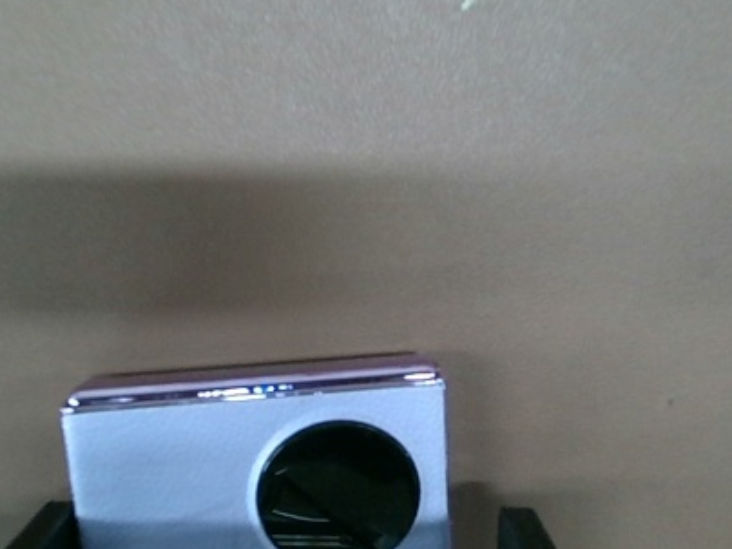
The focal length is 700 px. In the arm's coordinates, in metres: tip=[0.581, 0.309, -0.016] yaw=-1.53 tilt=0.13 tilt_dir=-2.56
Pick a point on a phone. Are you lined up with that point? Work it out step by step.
Phone: at (178, 502)
Where the gripper would land: (293, 521)
Gap right in the image ≈ -0.022 m
Gap up in the image ≈ 0.019 m
Image right, in the arm's axes = (cos(yaw), sin(yaw)) = (cos(-1.53), sin(-1.53)) = (0.041, -0.999)
Image up, in the arm's axes = (-sin(yaw), cos(yaw)) = (0.999, 0.041)
Move = gap right * image right + gap up * image up = -0.022 * (0.041, -0.999) + 0.019 * (0.999, 0.041) = (0.018, 0.023) m
New position = tip + move = (0.581, 0.309) + (0.018, 0.023) = (0.599, 0.332) m
Length of the move = sqrt(0.018^2 + 0.023^2) = 0.029 m
Lined up (within 0.02 m)? 0.029 >= 0.02, so no
